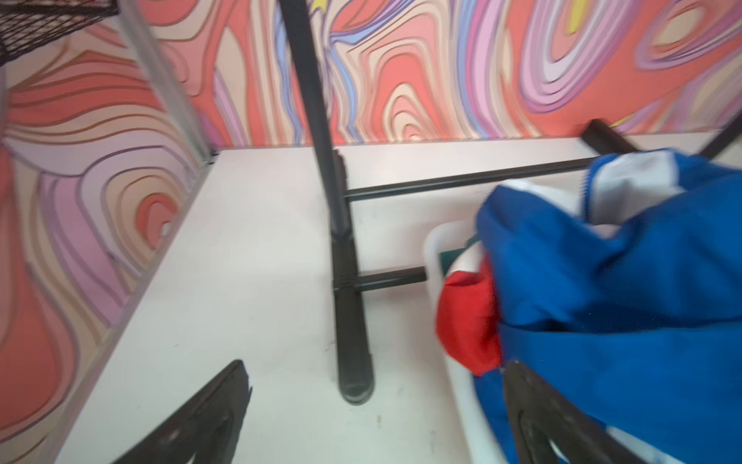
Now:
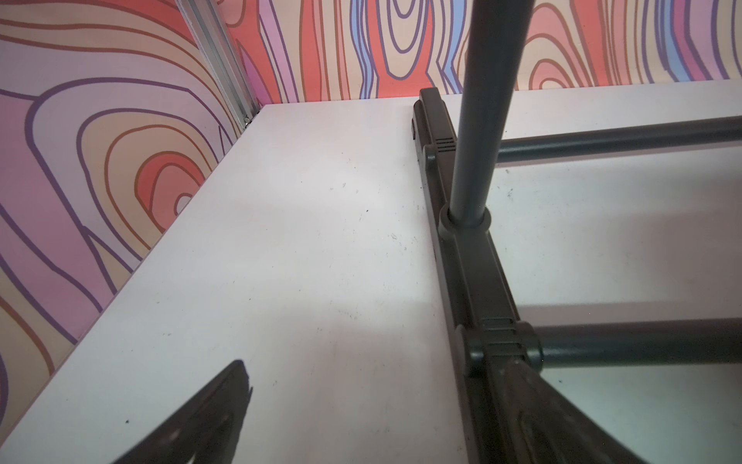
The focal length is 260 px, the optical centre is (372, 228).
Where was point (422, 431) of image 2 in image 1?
[318, 325]
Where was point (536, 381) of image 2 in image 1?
on the gripper
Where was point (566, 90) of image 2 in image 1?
[418, 144]
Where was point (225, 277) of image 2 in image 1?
[214, 273]
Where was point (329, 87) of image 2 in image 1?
[270, 135]
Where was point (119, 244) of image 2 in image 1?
[129, 260]
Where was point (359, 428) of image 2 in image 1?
[291, 329]
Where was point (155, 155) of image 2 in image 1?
[146, 197]
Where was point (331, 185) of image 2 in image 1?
[274, 213]
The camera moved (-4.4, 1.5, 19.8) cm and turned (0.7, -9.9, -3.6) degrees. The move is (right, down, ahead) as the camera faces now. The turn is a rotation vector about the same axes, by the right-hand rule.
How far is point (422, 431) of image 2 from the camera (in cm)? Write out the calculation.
In image 1: (318, 325)
Lens distortion: small, but non-square pixels can throw off triangulation
Depth: about 13.9 cm
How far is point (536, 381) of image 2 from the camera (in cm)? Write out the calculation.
In image 1: it moves with the camera, so can't triangulate
Depth: about 8.0 cm
